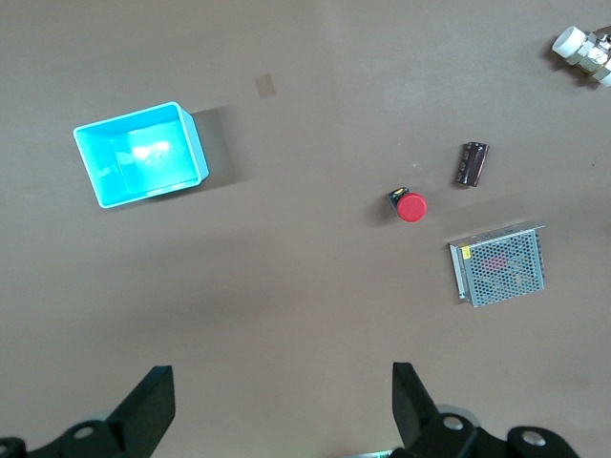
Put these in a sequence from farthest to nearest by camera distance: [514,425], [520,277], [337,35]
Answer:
[514,425]
[520,277]
[337,35]

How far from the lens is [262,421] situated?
64.4 centimetres

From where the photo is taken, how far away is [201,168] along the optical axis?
50.9 centimetres

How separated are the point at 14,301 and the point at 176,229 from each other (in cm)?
30.0

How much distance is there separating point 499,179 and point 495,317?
0.22 meters

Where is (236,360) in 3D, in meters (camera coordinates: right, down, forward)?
(-0.121, 0.213, 0.619)

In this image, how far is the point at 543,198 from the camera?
55.9 centimetres

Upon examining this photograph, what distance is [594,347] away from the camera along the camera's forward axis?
61.1cm

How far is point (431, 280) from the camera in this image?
0.59 metres

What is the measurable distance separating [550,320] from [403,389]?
0.60 meters

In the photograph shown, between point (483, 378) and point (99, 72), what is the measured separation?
770mm

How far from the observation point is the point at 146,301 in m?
0.60

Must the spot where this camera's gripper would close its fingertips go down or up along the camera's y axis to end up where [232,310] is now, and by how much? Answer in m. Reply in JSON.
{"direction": "down", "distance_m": 0.063}

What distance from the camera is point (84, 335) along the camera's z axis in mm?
611

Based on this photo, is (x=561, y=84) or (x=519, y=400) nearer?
(x=561, y=84)

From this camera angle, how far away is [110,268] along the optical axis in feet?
1.92

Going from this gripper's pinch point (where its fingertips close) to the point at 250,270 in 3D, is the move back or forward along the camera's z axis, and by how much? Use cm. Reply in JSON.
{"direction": "forward", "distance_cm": 42.1}

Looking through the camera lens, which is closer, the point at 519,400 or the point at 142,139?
the point at 142,139

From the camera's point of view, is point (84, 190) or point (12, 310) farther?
point (12, 310)

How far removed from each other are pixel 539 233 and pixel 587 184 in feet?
0.32

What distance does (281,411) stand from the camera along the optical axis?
2.099 feet

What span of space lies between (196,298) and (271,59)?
0.38 metres

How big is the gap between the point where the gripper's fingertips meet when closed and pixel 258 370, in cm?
49.5

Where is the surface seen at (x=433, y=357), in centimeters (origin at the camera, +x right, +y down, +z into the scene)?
(21.0, 20.8, 61.7)

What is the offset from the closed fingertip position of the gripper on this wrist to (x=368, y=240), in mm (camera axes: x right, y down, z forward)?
(104, -50, 411)

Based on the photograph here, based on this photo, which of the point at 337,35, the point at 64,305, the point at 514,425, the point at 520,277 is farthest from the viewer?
the point at 514,425

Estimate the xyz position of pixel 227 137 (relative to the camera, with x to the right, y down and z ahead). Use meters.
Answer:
(-0.119, -0.140, 0.543)
